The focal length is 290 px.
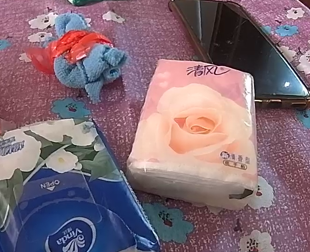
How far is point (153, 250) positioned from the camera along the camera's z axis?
0.09 metres

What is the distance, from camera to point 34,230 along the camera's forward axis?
85 mm

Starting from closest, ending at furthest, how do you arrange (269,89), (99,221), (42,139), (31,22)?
(99,221) → (42,139) → (269,89) → (31,22)

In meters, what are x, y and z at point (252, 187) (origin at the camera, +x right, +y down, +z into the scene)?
(0.040, 0.023, 0.109)

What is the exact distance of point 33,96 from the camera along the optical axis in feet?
0.55

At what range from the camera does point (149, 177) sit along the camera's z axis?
115mm

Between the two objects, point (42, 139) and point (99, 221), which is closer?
point (99, 221)

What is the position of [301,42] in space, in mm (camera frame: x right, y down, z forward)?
(134, -79, 233)

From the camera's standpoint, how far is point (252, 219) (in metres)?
0.12

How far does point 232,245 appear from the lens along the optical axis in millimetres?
114

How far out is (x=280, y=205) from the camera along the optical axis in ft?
0.43

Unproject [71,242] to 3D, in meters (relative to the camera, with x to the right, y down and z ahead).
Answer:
(-0.027, 0.038, 0.086)

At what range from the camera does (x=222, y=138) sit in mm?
121

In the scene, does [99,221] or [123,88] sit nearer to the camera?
[99,221]

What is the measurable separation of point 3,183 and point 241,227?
103 mm

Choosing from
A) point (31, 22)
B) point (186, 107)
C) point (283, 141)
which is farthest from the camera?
point (31, 22)

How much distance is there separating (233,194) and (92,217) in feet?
0.19

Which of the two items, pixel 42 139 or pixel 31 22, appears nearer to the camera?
pixel 42 139

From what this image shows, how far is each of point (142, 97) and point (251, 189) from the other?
87 millimetres

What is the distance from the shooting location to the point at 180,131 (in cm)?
12.4

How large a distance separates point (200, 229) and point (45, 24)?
0.720 ft

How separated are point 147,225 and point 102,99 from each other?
9.4 cm

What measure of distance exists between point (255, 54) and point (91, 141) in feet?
0.51
